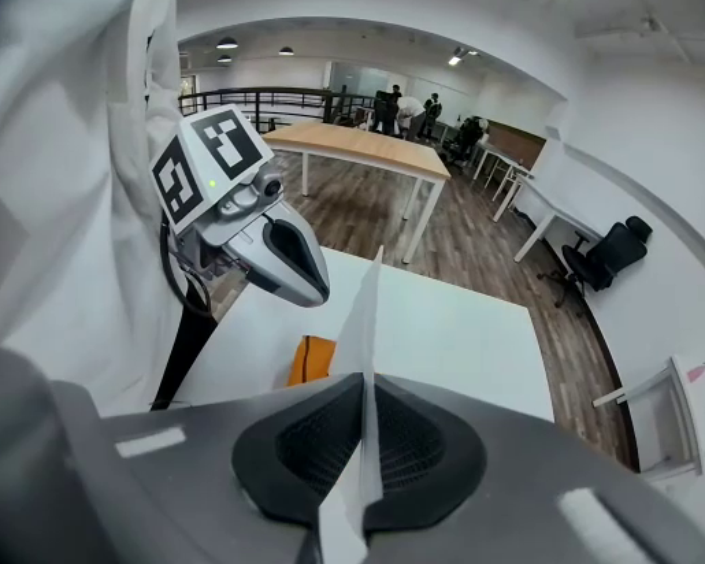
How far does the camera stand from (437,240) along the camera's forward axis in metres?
1.847

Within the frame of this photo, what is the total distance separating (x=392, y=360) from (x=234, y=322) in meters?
0.267

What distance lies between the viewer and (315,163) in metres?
2.745

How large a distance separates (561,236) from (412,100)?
123.67 inches

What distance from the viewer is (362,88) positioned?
4.338m

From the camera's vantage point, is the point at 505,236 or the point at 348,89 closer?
the point at 505,236

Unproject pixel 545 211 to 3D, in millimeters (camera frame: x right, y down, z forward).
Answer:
(2747, -1009, 2157)

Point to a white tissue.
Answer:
(368, 331)

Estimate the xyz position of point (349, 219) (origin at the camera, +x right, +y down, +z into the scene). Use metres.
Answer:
(-0.031, -0.591, 1.913)

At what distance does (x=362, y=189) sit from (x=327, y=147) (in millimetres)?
1315

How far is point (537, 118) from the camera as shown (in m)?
2.100

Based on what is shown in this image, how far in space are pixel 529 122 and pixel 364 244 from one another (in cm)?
393.1

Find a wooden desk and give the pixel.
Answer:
(357, 147)

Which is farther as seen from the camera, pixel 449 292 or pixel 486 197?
pixel 486 197

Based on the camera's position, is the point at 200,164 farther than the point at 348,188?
No

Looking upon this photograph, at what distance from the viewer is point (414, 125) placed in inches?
118.73

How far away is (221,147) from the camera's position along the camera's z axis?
124 millimetres

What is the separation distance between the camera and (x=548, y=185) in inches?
80.93

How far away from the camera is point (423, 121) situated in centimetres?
298.1
